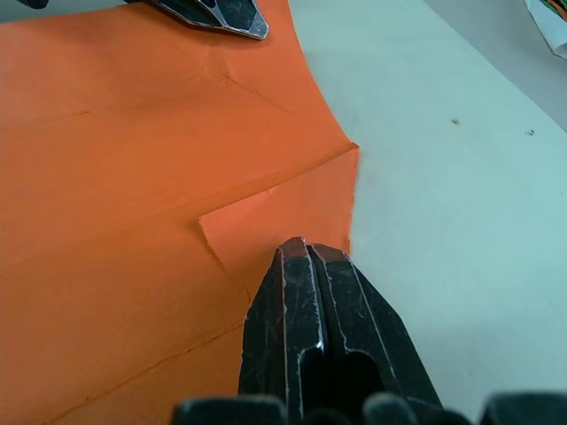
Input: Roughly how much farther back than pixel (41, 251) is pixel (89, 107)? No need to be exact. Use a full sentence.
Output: Subtracting the depth of pixel (41, 251) from that of pixel (89, 107) gives 3cm.
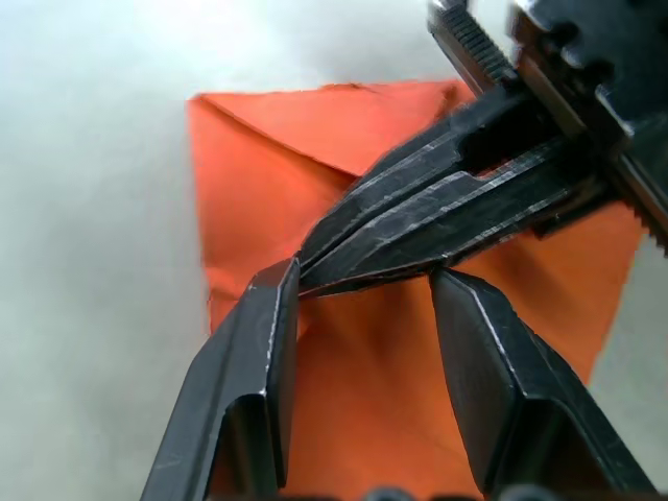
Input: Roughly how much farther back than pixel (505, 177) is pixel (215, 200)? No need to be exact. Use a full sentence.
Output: Subtracting the depth of pixel (505, 177) from that of pixel (215, 200) gives 4cm.
